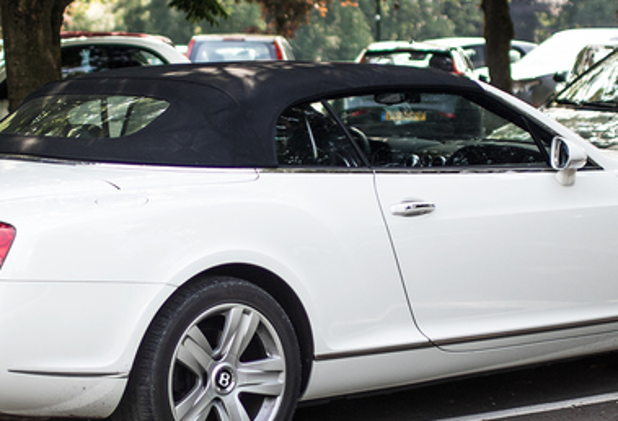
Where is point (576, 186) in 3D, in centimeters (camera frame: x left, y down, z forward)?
(-121, -11, 577)

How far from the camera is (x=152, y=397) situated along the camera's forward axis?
443 centimetres

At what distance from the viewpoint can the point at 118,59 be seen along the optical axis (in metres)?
12.8

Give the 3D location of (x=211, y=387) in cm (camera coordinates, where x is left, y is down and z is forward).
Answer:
(36, 65, 462)

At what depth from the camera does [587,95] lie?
10718 mm

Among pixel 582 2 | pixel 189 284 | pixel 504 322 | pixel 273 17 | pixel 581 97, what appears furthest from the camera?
pixel 582 2

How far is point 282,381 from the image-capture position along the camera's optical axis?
4.79 meters

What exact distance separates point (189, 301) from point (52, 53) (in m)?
6.71

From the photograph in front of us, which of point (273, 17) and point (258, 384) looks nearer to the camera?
point (258, 384)

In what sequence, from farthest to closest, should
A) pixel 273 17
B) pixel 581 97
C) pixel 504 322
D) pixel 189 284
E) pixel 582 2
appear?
pixel 582 2 > pixel 273 17 > pixel 581 97 > pixel 504 322 > pixel 189 284

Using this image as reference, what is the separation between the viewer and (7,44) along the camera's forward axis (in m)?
10.6

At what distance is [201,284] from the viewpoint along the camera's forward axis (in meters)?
4.58

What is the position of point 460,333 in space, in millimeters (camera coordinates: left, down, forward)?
(-630, 512, 5304)

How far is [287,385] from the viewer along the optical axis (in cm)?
480

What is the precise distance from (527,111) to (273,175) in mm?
1532

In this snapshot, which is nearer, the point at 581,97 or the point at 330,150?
the point at 330,150

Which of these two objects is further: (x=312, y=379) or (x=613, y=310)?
(x=613, y=310)

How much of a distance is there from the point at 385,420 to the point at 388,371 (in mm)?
548

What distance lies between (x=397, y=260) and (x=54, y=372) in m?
1.50

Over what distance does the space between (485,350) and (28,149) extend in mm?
2097

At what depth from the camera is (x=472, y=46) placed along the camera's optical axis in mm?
35797

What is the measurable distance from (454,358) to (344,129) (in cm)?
106

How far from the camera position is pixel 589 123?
32.6 feet
